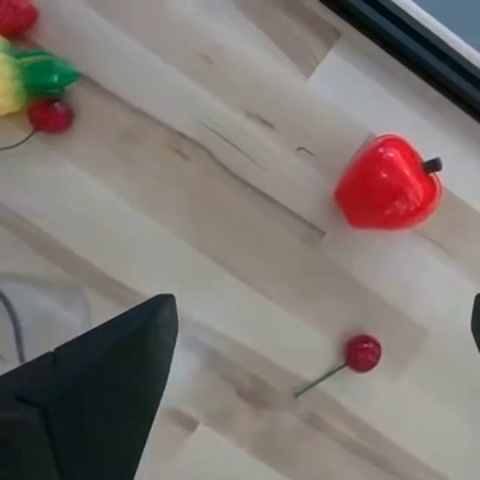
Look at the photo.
Input: If I push the red fruit at (388, 187) from its left side, will it move toward the centre or away from the centre of the photo?
(A) away from the centre (B) toward the centre
Output: A
Input: Sharing only one half of the picture, left or right, which half would mostly show the red fruit at (388, 187)?
(A) left (B) right
Output: B
